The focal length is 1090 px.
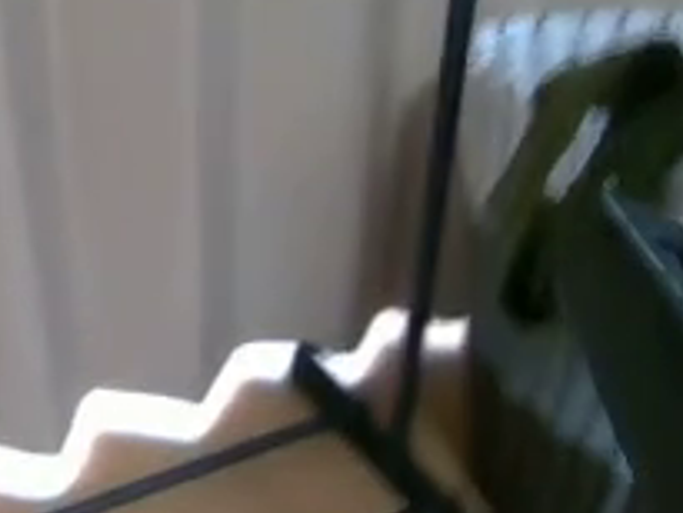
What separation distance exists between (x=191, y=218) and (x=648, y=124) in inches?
16.05

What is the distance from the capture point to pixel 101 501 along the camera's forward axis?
1.132m

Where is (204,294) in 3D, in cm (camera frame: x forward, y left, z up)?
(109.4, 14.0, -3.9)

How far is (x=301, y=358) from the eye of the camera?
123.1 centimetres

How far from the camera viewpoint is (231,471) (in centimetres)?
122.6

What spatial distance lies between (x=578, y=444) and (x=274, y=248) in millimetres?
335

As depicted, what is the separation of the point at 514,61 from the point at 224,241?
312 mm

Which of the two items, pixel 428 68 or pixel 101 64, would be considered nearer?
pixel 101 64

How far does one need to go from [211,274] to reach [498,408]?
307 millimetres

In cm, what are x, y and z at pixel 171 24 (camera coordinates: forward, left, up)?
(91.0, 14.5, 19.6)

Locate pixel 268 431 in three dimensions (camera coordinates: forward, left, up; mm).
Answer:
(1241, 87, -200)

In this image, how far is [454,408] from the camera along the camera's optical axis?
1289 millimetres

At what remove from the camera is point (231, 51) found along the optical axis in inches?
37.61

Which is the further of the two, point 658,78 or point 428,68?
point 428,68

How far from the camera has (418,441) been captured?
1247 mm

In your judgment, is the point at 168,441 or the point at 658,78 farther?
the point at 168,441

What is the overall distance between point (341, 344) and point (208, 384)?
17.3 cm

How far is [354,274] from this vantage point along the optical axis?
3.965 ft

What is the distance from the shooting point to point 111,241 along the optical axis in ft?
3.209

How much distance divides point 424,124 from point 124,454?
18.36 inches

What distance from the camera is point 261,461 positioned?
4.079 feet
